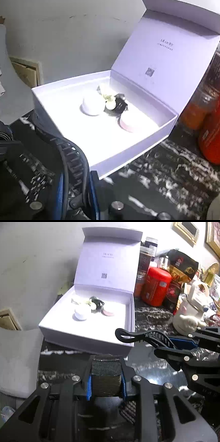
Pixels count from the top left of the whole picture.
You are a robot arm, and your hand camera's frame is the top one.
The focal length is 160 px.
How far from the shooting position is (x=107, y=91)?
44.8 cm

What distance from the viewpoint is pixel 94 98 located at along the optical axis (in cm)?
34.3

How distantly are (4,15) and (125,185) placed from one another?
121.6 centimetres

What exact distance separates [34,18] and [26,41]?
18.8 centimetres

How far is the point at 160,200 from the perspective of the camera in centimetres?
21.7

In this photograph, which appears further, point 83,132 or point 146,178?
point 83,132

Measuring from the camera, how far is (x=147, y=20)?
1.263 feet

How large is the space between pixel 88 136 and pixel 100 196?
8.79 inches

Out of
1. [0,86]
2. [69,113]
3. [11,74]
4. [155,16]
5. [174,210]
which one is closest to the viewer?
[174,210]

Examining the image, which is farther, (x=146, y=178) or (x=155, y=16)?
(x=155, y=16)

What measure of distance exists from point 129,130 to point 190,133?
0.18m

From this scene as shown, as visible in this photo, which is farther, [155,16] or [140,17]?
[140,17]

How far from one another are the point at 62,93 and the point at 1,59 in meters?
0.68

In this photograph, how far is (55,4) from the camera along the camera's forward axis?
58.8cm

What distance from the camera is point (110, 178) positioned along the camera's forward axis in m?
0.24

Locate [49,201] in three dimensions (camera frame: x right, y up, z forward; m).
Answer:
(-0.032, -0.050, 0.071)

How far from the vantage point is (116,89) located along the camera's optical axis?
436mm

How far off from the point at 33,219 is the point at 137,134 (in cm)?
28.7

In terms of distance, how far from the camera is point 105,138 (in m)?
0.30

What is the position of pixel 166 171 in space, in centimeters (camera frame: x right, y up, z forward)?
(11.1, -10.9, 26.5)

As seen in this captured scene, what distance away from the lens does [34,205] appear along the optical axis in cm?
6.4

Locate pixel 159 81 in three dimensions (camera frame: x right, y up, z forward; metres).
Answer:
(0.115, 0.067, 0.345)

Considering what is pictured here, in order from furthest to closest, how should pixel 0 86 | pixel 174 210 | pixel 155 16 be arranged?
pixel 0 86 > pixel 155 16 > pixel 174 210
